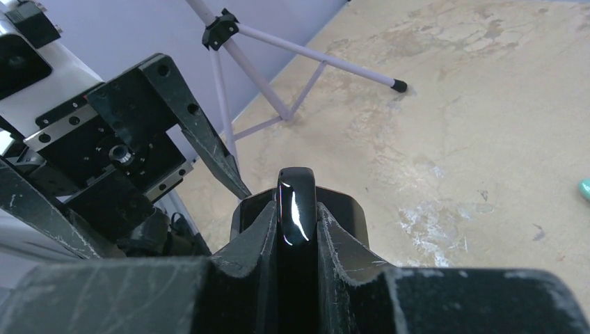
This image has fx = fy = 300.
How far into the scene is pixel x=395, y=237, counting from the camera?
Options: 10.6 inches | 16.2 inches
Answer:
16.2 inches
distance from camera to pixel x=326, y=140?
Options: 34.6 inches | 14.6 inches | 22.5 inches | 9.5 inches
Answer:
22.5 inches
What is the distance between the camera and pixel x=517, y=196?
Options: 8.7 inches | 14.4 inches
Answer:
14.4 inches
Is pixel x=291, y=197 more remote from the camera than pixel x=234, y=155?
Options: No | Yes
Answer:
No
